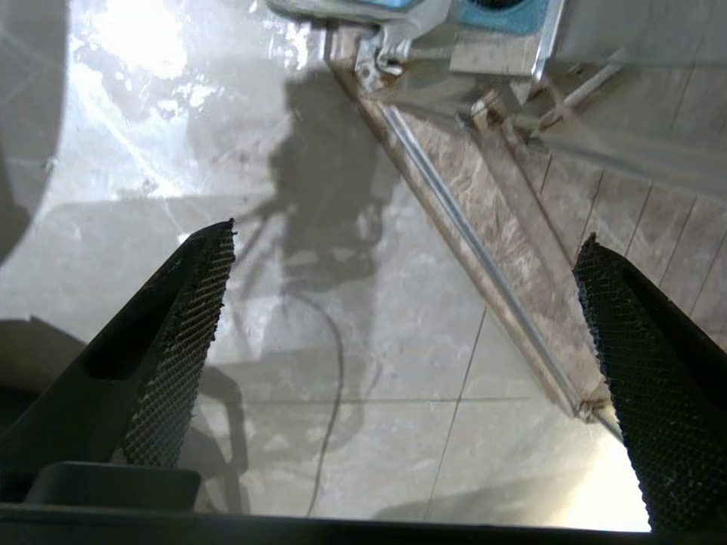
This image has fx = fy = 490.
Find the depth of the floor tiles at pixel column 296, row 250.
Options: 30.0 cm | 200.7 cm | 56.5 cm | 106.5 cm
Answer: 56.5 cm
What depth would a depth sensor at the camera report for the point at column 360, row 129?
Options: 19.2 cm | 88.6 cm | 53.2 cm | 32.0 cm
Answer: 53.2 cm
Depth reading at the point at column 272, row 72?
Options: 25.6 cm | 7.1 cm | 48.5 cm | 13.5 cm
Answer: 48.5 cm
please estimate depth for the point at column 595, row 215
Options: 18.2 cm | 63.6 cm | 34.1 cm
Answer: 63.6 cm
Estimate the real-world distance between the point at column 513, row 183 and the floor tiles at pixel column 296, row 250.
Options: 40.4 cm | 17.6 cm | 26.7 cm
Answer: 26.7 cm
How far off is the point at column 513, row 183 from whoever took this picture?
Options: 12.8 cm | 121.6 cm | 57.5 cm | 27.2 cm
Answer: 57.5 cm
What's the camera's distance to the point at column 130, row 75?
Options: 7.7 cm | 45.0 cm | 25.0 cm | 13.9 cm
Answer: 45.0 cm
